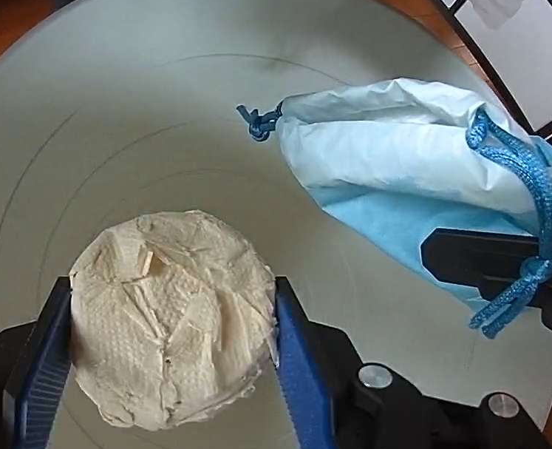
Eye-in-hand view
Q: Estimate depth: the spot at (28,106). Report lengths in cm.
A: around 15.4 centimetres
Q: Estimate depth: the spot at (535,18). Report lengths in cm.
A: around 97.6 centimetres
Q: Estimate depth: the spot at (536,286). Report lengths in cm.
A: around 10.2 centimetres
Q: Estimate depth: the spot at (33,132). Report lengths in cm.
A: around 16.3 centimetres
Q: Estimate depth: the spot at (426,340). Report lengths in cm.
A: around 25.5 centimetres
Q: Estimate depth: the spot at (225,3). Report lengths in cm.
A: around 18.5 centimetres
